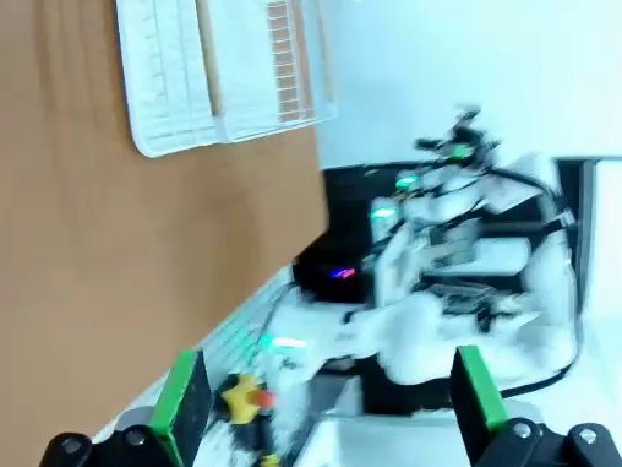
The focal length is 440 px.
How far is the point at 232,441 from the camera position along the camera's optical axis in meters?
0.826

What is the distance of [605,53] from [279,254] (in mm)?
1573

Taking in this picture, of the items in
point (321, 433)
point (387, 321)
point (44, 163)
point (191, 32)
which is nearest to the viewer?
point (44, 163)

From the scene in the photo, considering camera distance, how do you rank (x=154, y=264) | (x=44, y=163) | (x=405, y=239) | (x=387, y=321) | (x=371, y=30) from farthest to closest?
(x=405, y=239) → (x=371, y=30) → (x=387, y=321) → (x=154, y=264) → (x=44, y=163)

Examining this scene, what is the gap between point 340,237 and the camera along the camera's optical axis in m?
2.165

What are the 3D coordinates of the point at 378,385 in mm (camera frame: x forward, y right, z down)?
(2437, 388, 875)

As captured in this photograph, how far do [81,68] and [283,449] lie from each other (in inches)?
39.62

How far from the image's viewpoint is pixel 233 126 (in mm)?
720

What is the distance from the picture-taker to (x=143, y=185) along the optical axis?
52.2 cm

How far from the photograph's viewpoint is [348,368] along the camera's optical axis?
2796 millimetres

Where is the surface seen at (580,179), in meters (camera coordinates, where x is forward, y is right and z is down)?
(2.803, 1.960, -0.395)

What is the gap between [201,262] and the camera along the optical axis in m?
0.641

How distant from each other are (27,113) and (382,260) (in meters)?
1.875

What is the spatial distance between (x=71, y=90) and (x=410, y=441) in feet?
8.759

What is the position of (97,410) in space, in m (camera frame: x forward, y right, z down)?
(0.428, -0.238, 0.195)

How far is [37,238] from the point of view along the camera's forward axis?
371mm

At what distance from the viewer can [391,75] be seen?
1.694 metres

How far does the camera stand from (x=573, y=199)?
2.872 meters

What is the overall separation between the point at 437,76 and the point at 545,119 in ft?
1.569

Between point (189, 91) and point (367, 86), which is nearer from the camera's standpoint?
point (189, 91)

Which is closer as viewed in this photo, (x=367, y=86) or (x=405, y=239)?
(x=367, y=86)

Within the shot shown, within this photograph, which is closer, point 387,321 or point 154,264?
point 154,264

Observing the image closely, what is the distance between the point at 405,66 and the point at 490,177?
3.040 feet
